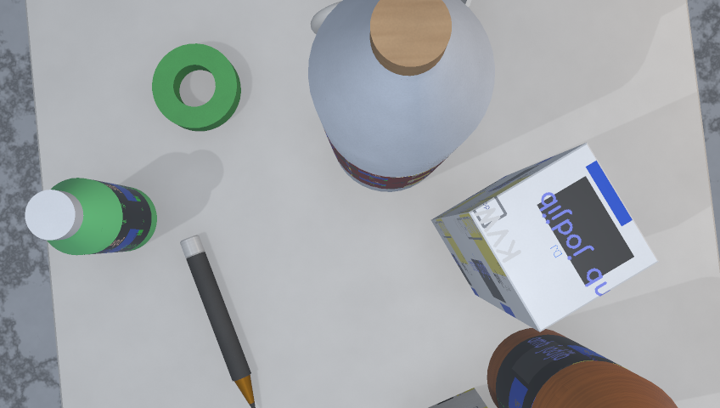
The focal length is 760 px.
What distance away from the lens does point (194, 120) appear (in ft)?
1.872

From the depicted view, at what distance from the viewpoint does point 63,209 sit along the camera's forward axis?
0.449 metres

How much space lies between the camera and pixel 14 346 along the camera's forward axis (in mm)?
1448

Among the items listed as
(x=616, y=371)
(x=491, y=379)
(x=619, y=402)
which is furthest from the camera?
(x=491, y=379)

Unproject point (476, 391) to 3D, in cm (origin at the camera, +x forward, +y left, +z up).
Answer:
(56.4, -8.7, -14.0)

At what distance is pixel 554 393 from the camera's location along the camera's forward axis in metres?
0.405

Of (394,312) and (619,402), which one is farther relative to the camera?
(394,312)

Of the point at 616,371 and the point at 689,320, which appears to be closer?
the point at 616,371

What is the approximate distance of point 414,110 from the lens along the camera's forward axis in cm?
31.8

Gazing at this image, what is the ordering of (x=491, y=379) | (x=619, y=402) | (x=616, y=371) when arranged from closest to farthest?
(x=619, y=402) → (x=616, y=371) → (x=491, y=379)

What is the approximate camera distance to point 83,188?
0.479m

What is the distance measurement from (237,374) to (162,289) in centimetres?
8.8

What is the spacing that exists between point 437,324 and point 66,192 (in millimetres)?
285

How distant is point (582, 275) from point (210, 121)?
318mm

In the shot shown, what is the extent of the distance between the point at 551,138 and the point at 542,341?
0.161m

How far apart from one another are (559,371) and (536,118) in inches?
8.90

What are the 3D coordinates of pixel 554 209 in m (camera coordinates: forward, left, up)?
(0.364, -0.094, -0.003)

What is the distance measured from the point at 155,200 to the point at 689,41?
0.433 metres

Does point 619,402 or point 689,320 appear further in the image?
point 689,320

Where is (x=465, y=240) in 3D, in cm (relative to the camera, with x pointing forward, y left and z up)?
(44.0, -6.2, -2.1)

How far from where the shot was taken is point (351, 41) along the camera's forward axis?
31.7 centimetres

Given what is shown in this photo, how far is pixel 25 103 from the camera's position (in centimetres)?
146.6

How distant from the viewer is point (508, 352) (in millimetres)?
543
